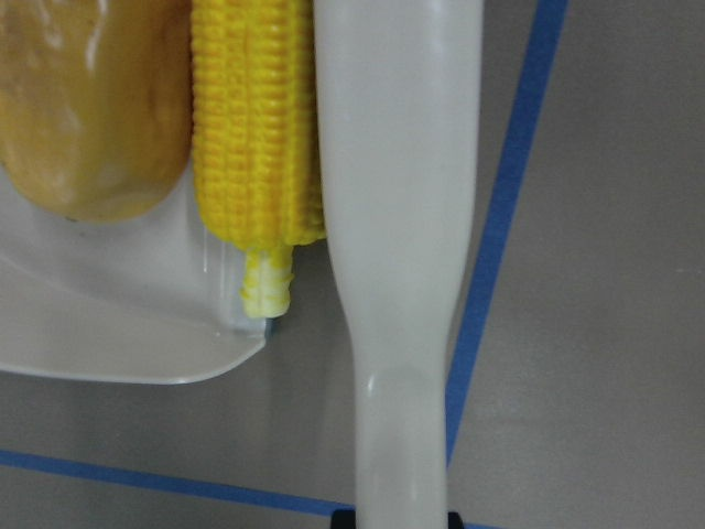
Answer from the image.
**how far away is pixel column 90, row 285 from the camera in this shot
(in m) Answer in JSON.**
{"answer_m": 0.214}

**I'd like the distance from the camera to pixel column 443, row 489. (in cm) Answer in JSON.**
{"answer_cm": 13.3}

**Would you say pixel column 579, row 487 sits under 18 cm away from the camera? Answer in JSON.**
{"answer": false}

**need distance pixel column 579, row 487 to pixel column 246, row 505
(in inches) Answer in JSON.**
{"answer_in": 6.4}

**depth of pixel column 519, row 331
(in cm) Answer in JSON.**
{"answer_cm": 20.9}

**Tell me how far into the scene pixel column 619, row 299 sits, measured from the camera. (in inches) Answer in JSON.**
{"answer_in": 7.9}

